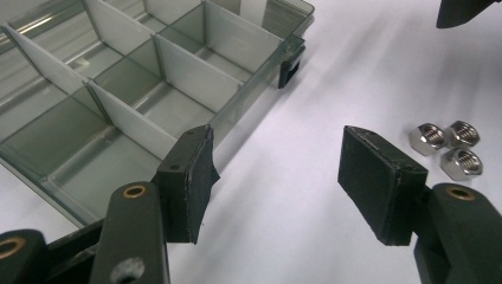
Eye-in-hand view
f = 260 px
How far into the scene is the steel hex nut located at (428, 141), counting from the camera? Answer: Around 185 mm
The steel hex nut located at (428, 141) width? Answer: Around 24 mm
